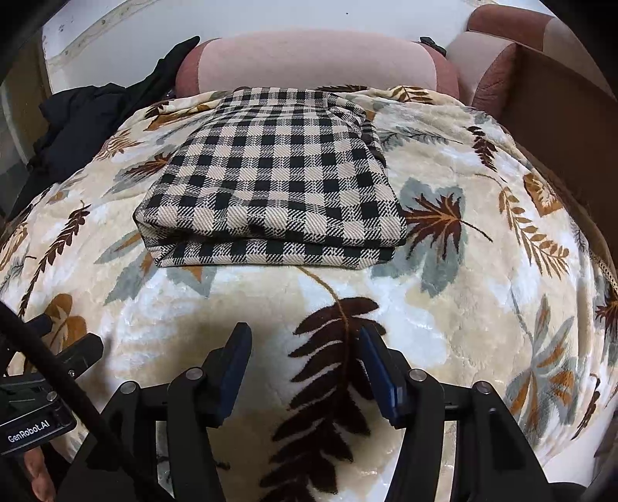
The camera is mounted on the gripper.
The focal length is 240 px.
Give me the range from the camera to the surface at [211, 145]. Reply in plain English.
The distance between the lens and the surface at [211, 145] is 18.9 centimetres.
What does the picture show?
A folded black-and-beige checked cloth lies on a leaf-patterned blanket, with black gripper fingers in the foreground.
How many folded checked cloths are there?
One
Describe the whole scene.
A cream blanket with brown, orange and grey leaves covers a soft surface, and a folded black-and-beige checked cloth lies on it. Behind are pink and brown padded cushions and a pale wall, with a dark cloth at the left. Black gripper parts and a black cable are visible in the foreground.
